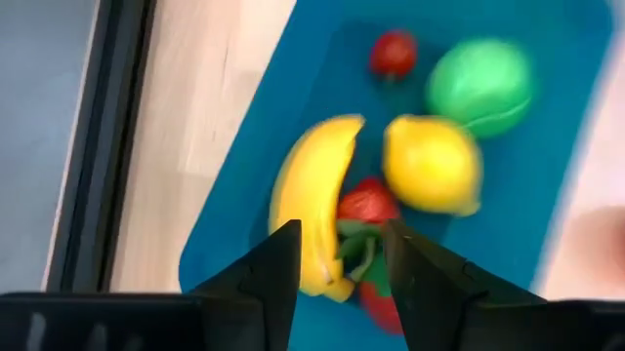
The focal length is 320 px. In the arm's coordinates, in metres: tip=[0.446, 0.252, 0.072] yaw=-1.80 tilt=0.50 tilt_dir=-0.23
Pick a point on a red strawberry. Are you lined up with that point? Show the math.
Red strawberry: pixel (367, 205)
Going straight down, the gripper lands at: (337, 232)
Offset right in the image ≈ 0.015 m
Offset up in the image ≈ 0.013 m
Image right, in the arm's axes = (cos(yaw), sin(yaw)) = (cos(-1.80), sin(-1.80)) = (-0.227, -0.974)
Image up, in the arm's axes = (-sin(yaw), cos(yaw)) = (0.974, -0.227)
Move = offset right × image right + offset up × image up = 0.015 × (-0.227, -0.974) + 0.013 × (0.974, -0.227) = (0.009, -0.018) m
Target = tip + move = (0.446, 0.252) + (0.009, -0.018) = (0.455, 0.234) m
Length of the move = √(0.009² + (-0.018)²) = 0.02012 m
Lined up (within 0.02 m)? 0.02012 ≥ 0.02, so no
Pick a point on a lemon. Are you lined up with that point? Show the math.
Lemon: pixel (433, 156)
Going straight down, the gripper lands at: (337, 232)
Offset right in the image ≈ 0.043 m
Offset up in the image ≈ 0.034 m
Image right, in the arm's axes = (cos(yaw), sin(yaw)) = (cos(-1.80), sin(-1.80)) = (-0.227, -0.974)
Image up, in the arm's axes = (-sin(yaw), cos(yaw)) = (0.974, -0.227)
Move = offset right × image right + offset up × image up = 0.043 × (-0.227, -0.974) + 0.034 × (0.974, -0.227) = (0.023, -0.050) m
Target = tip + move = (0.446, 0.252) + (0.023, -0.050) = (0.469, 0.202) m
Length of the move = √(0.023² + (-0.050)²) = 0.055 m
Lined up (within 0.02 m)? 0.055 ≥ 0.02, so no
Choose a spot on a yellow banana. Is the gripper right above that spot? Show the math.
Yellow banana: pixel (307, 186)
Going straight down, the gripper lands at: (337, 232)
Offset right in the image ≈ -0.014 m
Offset up in the image ≈ 0.020 m
Image right, in the arm's axes = (cos(yaw), sin(yaw)) = (cos(-1.80), sin(-1.80)) = (-0.227, -0.974)
Image up, in the arm's axes = (-sin(yaw), cos(yaw)) = (0.974, -0.227)
Move = offset right × image right + offset up × image up = -0.014 × (-0.227, -0.974) + 0.020 × (0.974, -0.227) = (0.023, 0.009) m
Target = tip + move = (0.446, 0.252) + (0.023, 0.009) = (0.469, 0.261) m
Length of the move = √(0.023² + 0.009²) = 0.025 m
Lined up (within 0.02 m)? 0.025 ≥ 0.02, so no
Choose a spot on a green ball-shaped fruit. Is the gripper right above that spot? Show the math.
Green ball-shaped fruit: pixel (480, 87)
Going straight down, the gripper lands at: (337, 232)
Offset right in the image ≈ 0.067 m
Offset up in the image ≈ 0.066 m
Image right, in the arm's axes = (cos(yaw), sin(yaw)) = (cos(-1.80), sin(-1.80)) = (-0.227, -0.974)
Image up, in the arm's axes = (-sin(yaw), cos(yaw)) = (0.974, -0.227)
Move = offset right × image right + offset up × image up = 0.067 × (-0.227, -0.974) + 0.066 × (0.974, -0.227) = (0.049, -0.080) m
Target = tip + move = (0.446, 0.252) + (0.049, -0.080) = (0.495, 0.172) m
Length of the move = √(0.049² + (-0.080)²) = 0.094 m
Lined up (within 0.02 m)? 0.094 ≥ 0.02, so no
